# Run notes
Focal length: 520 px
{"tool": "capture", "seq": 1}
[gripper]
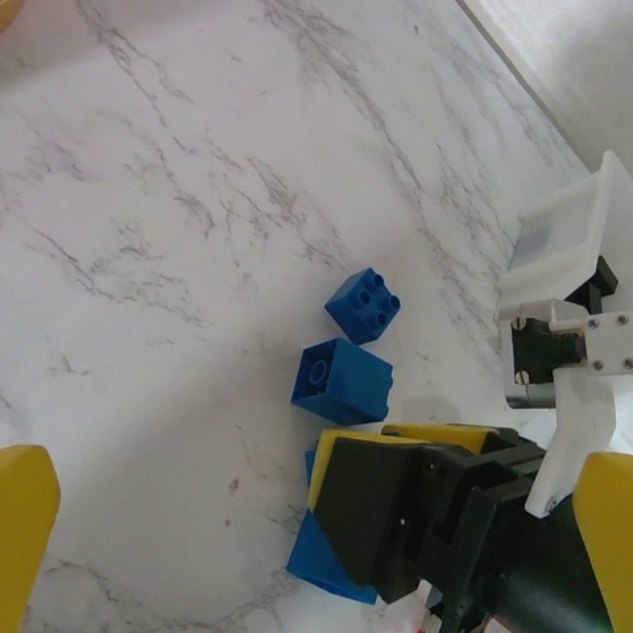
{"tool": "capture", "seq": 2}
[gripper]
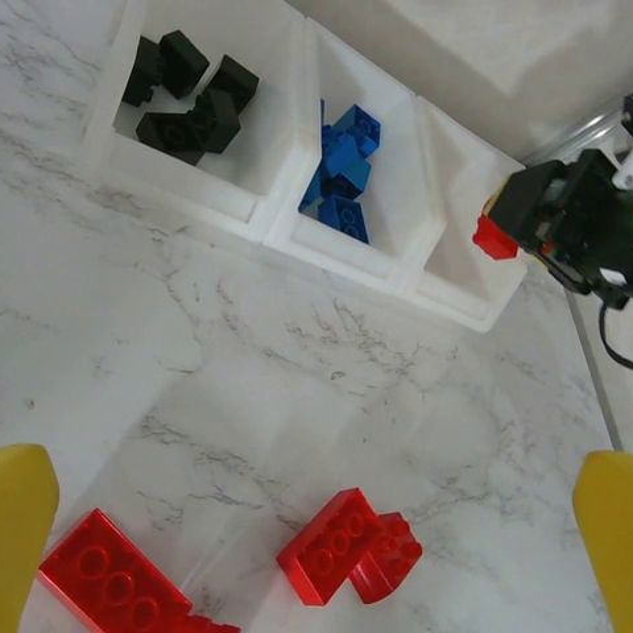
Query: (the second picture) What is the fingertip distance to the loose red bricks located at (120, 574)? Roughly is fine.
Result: 0.17m.
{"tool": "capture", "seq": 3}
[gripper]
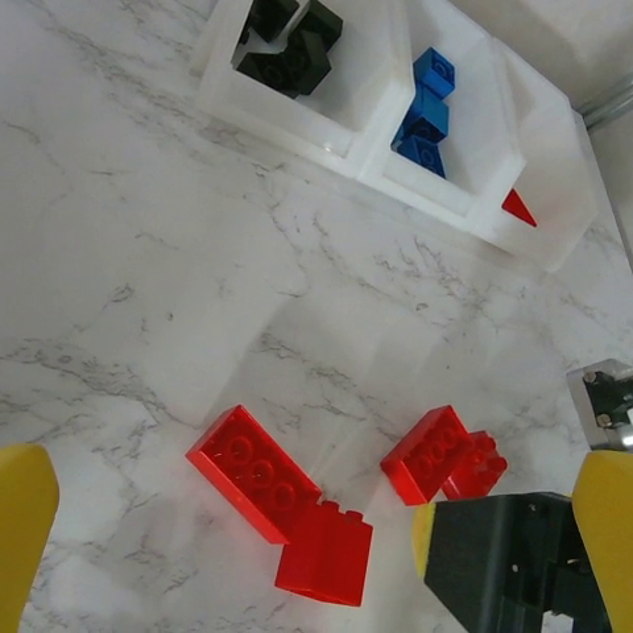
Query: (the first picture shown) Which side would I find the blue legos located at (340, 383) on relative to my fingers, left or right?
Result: Right.
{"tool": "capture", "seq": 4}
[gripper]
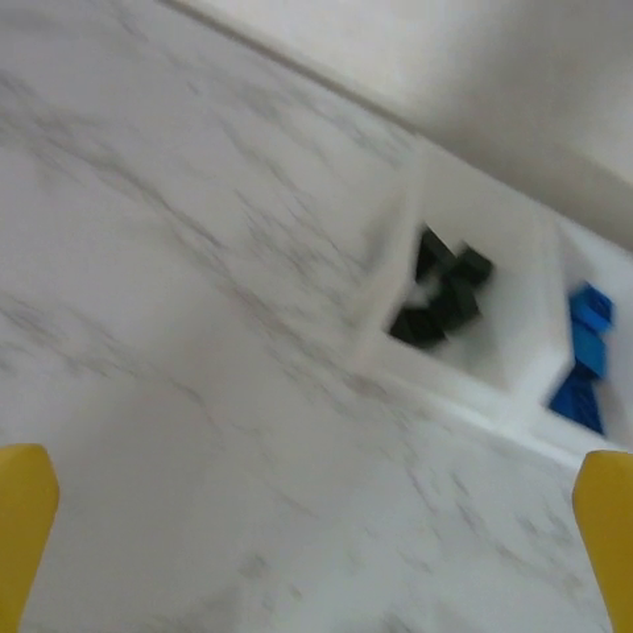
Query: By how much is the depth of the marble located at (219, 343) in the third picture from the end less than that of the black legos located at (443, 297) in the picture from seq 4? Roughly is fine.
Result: 0.06m.
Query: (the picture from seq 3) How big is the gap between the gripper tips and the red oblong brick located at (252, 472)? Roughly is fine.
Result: 0.16m.
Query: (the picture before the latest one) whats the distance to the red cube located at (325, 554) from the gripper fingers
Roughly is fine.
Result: 0.17m.
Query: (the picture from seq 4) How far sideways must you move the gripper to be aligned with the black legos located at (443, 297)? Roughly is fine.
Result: Right by 0.10m.
